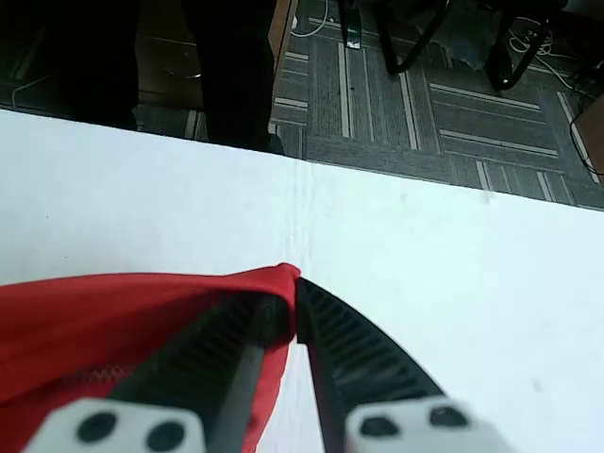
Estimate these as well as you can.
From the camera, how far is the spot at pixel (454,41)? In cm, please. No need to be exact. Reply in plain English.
Seen from the camera, the spot at pixel (454,41) lies at a depth of 161 cm.
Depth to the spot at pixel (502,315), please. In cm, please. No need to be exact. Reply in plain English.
The camera is separated from the spot at pixel (502,315) by 31 cm.
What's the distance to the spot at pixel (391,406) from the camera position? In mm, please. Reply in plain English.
The spot at pixel (391,406) appears at a camera distance of 79 mm.
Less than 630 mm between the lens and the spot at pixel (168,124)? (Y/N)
N
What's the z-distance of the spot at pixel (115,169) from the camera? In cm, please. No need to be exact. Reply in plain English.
The distance between the lens and the spot at pixel (115,169) is 29 cm.
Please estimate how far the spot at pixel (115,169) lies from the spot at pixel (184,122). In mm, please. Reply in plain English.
Taking depth into account, the spot at pixel (115,169) and the spot at pixel (184,122) are 928 mm apart.
